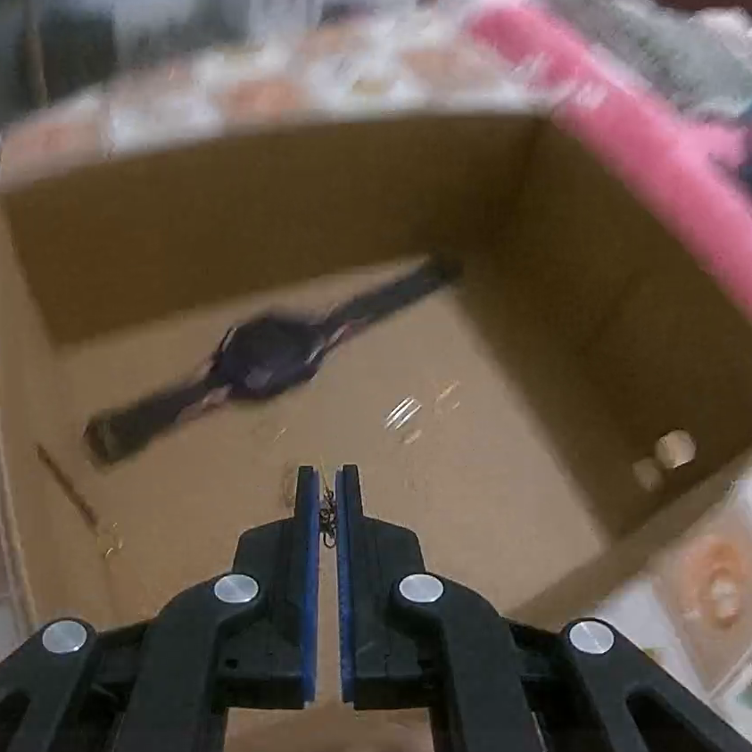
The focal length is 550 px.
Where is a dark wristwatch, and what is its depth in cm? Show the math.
Pixel: (267, 354)
Edges: (254, 318), (287, 390)
Size in the image = √((287 − 254)² + (390 − 318)²) = 79 px
True size ≈ 4.2 cm
Depth = focal length × true size / size in the image = 550 × 4.2 / 79 = 29.2 cm
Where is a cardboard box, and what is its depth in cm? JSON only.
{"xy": [583, 338], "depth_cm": 31.6}
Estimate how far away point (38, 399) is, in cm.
19.3
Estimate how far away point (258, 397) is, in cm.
27.4
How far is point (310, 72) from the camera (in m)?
0.490
